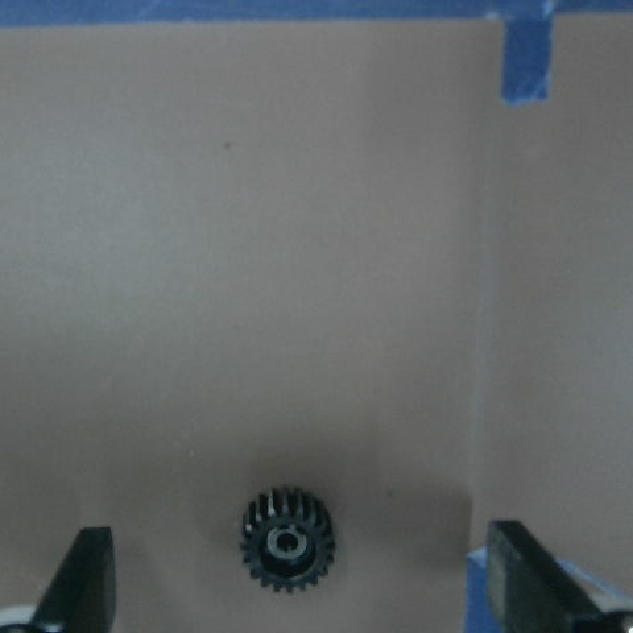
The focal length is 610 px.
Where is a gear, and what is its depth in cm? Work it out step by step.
Pixel: (289, 540)
Opposite edges: (277, 489), (296, 586)
Size in pixels = sqrt((296 - 277)**2 + (586 - 489)**2) = 99 px
Actual size ~ 2.2 cm
Distance = focal length * actual size / size in pixels = 610 * 2.2 / 99 = 13.6 cm
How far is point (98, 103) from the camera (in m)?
0.13
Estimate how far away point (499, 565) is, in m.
0.14
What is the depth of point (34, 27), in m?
0.13
